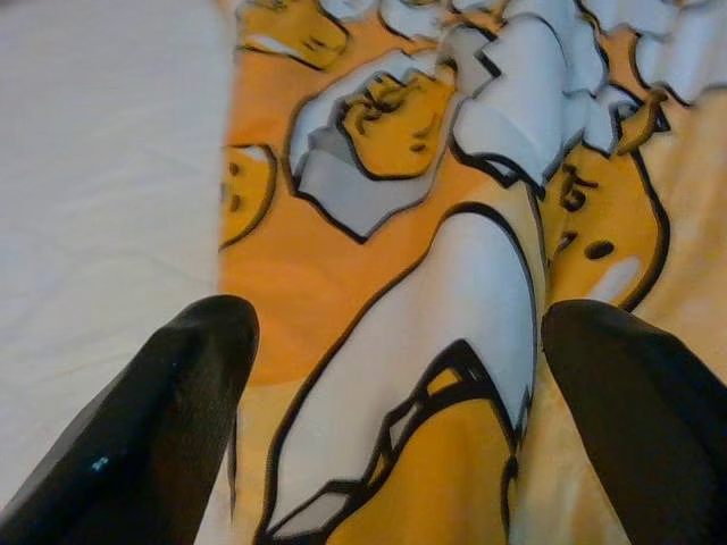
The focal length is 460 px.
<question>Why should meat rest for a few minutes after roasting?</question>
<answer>Resting helps the meat hold on to its juices when it is cut.</answer>
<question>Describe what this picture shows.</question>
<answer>Two dark gripper fingers are positioned over a rumpled orange, yellow and white cartoon-print cloth, with a plain white surface to the left.</answer>
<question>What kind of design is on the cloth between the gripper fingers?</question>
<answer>Cartoon print with black outlines</answer>
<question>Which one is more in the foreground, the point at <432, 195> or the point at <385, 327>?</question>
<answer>The point at <385, 327>.</answer>
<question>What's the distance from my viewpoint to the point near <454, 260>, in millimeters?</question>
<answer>184 mm.</answer>
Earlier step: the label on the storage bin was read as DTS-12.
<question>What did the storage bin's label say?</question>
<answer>The storage bin's label said DTS-12.</answer>
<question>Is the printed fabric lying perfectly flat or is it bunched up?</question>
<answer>Bunched up in a ridge</answer>
